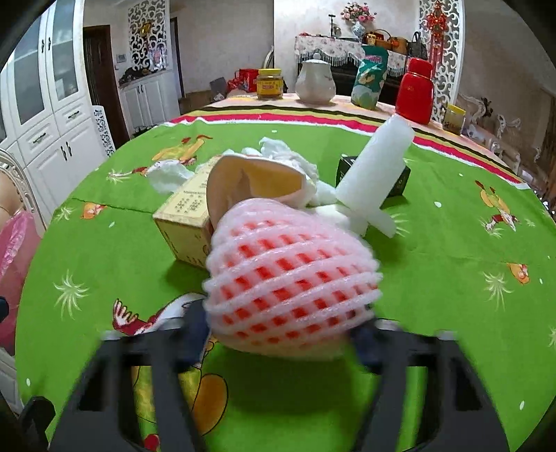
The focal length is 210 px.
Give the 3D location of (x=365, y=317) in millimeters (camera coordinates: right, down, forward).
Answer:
(34, 35, 76)

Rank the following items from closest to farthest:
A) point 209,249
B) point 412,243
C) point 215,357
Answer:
point 215,357 < point 209,249 < point 412,243

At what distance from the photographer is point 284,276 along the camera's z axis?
7.3 cm

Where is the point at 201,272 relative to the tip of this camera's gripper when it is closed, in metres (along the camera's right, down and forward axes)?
(-0.064, -0.002, 0.033)

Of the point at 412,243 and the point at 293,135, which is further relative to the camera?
the point at 293,135

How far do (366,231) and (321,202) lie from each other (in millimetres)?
54

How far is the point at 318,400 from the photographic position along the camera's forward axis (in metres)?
0.096

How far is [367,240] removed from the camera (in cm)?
18.7

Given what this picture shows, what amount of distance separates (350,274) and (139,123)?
11.861 feet

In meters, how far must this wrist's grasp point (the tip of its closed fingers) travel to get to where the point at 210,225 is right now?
0.060

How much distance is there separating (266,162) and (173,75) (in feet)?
11.476

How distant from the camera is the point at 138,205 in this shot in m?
0.224

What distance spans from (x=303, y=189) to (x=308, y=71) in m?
0.596

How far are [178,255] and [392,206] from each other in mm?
228

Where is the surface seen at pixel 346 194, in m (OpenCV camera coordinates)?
(0.055, -0.029, 0.168)

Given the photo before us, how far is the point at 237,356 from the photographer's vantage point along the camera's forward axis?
116 mm

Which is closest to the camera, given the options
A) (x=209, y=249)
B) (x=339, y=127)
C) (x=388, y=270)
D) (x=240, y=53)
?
(x=209, y=249)

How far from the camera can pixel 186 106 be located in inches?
124.55

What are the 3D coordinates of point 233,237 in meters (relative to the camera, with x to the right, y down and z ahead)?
(-0.018, 0.003, 0.083)

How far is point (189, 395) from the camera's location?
0.093 m

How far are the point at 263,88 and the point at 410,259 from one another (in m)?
0.667

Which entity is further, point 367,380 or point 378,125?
point 378,125

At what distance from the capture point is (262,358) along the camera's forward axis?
0.378 feet

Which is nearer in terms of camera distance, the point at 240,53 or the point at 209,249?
the point at 209,249

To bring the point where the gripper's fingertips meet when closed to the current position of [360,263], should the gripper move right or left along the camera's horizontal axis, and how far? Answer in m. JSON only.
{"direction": "right", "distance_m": 0.030}

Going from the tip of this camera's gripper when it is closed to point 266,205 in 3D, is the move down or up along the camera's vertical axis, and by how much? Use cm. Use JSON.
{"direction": "up", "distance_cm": 4.7}

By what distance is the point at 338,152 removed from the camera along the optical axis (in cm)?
31.5
